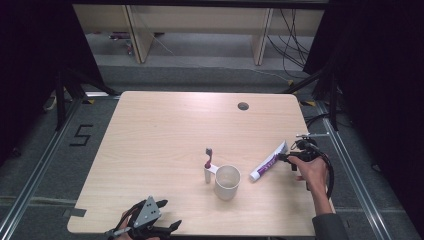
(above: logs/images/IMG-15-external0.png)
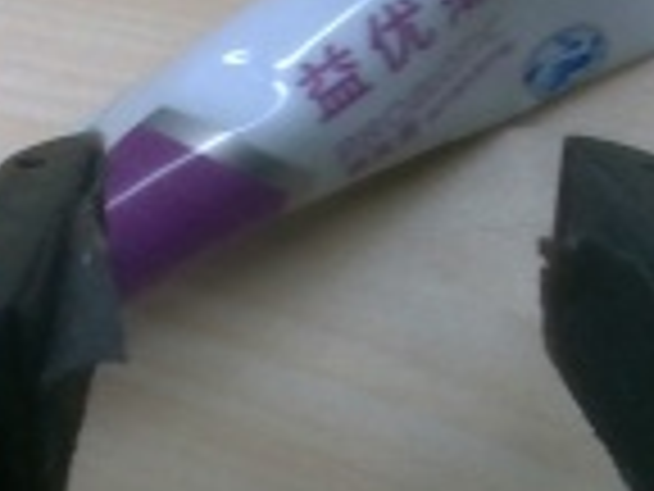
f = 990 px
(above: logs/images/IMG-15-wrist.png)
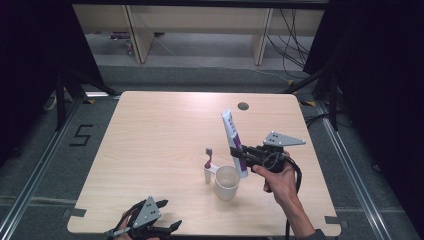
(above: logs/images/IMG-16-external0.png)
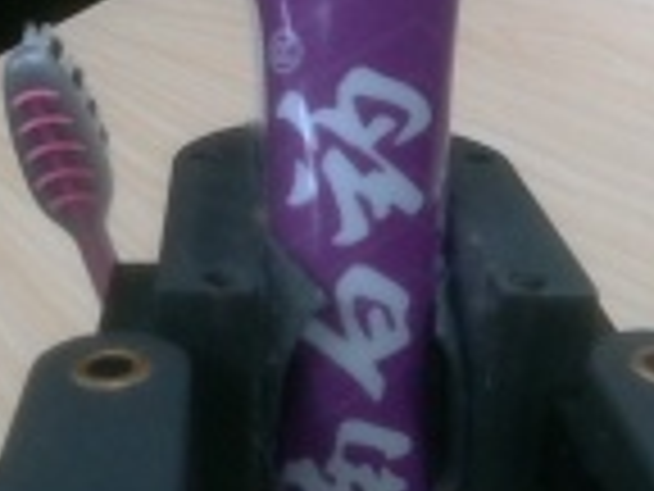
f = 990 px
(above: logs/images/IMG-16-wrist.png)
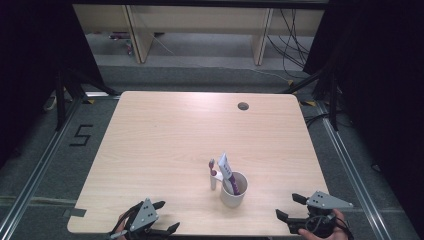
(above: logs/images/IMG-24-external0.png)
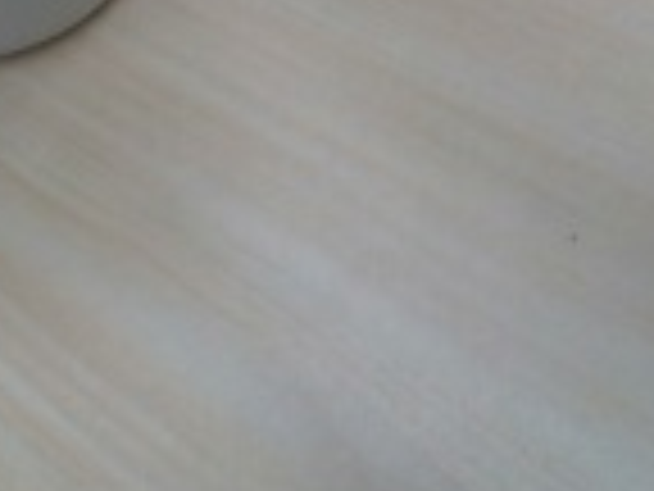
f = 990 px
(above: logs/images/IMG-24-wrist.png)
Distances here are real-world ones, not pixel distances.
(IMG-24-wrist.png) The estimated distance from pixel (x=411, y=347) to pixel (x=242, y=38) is 0.079 m.
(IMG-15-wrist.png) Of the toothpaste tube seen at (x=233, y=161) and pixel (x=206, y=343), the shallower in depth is the toothpaste tube seen at (x=233, y=161).
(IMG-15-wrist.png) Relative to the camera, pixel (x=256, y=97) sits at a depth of 0.115 m.
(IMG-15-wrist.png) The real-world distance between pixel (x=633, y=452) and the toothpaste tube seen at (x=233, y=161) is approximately 0.049 m.
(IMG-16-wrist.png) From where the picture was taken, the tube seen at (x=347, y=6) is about 0.082 m away.
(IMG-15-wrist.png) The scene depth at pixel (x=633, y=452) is 0.091 m.
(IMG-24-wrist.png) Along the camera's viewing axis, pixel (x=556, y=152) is 0.191 m out.
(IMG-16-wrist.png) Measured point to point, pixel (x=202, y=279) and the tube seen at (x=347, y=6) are 0.026 m apart.
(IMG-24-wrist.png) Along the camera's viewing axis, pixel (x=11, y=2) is 0.199 m out.
